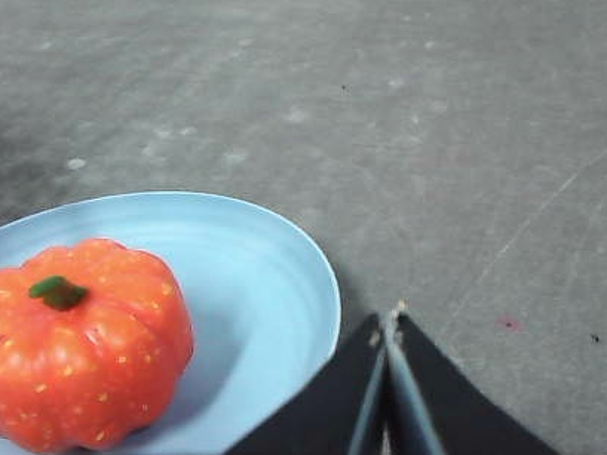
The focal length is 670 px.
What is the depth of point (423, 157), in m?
0.420
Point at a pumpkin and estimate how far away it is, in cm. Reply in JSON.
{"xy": [73, 340], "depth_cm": 22.4}
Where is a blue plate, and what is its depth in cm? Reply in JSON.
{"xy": [258, 283], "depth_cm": 31.9}
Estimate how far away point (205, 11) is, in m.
0.670
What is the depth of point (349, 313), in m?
0.308
